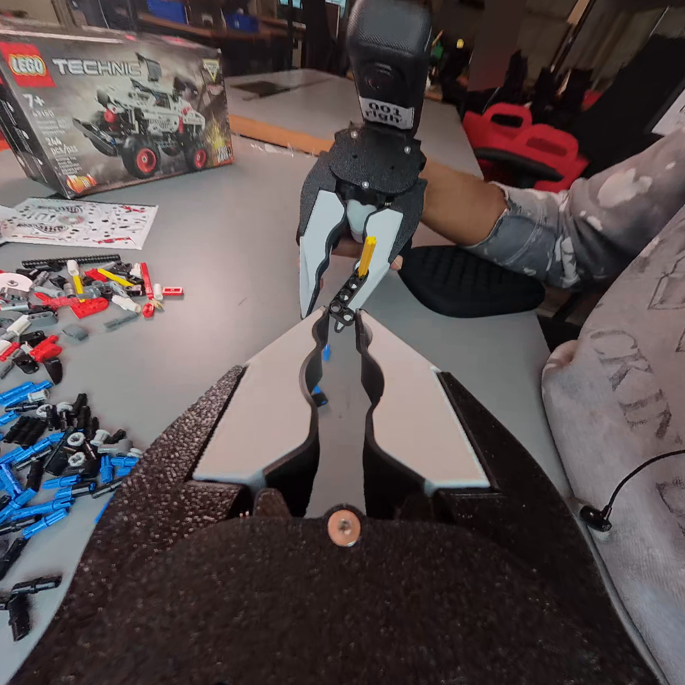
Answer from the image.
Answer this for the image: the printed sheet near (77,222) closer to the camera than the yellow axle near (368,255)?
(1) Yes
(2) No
2
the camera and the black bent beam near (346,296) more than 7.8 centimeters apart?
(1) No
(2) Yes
2
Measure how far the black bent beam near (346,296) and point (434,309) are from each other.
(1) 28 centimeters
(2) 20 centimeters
2
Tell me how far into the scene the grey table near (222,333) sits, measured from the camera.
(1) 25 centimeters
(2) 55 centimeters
1
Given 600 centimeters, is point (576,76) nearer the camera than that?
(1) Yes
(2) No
1
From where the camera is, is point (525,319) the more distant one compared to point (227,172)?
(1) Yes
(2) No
2
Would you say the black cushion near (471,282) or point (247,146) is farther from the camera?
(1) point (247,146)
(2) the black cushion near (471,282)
1
